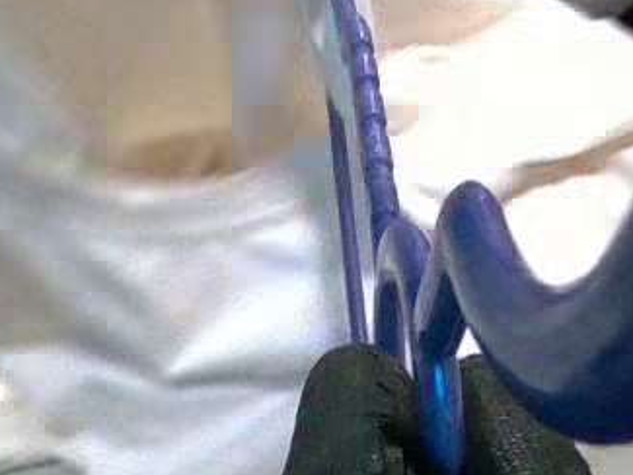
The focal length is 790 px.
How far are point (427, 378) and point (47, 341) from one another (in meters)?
0.223

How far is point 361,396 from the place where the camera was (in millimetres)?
74

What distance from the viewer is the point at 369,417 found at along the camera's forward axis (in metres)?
0.071

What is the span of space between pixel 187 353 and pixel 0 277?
6.5 cm

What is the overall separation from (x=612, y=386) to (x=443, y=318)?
0.055 ft

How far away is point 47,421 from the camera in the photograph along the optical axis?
0.293 meters

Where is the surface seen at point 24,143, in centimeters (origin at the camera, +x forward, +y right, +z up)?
(21.3, -7.6, 2.4)

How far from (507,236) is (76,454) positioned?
0.258 meters

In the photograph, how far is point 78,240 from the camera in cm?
22.5

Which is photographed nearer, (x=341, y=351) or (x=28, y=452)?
(x=341, y=351)

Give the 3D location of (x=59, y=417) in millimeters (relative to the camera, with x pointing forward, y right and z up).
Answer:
(289, -94, -66)

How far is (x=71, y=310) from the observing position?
0.247 metres

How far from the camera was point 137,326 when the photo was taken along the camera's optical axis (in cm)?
23.9

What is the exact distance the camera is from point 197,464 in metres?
0.259

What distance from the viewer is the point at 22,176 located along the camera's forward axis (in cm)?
21.9

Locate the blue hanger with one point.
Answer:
[376, 226]
